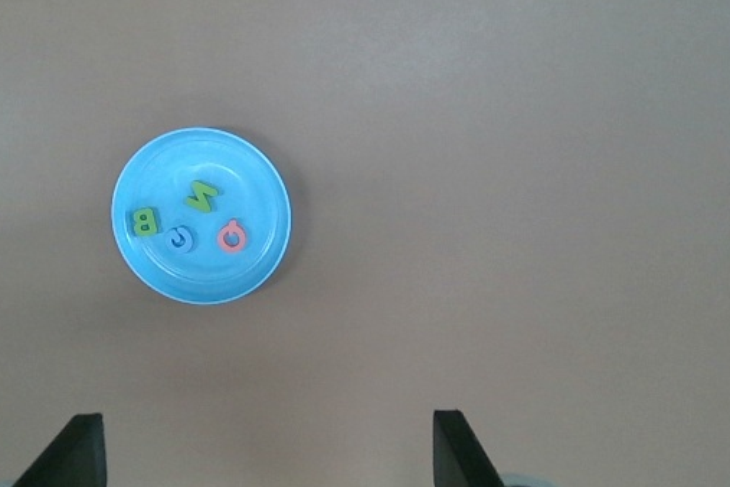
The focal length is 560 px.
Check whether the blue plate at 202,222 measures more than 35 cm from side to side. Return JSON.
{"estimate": false}
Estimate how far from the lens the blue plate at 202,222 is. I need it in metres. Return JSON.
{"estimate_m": 0.634}
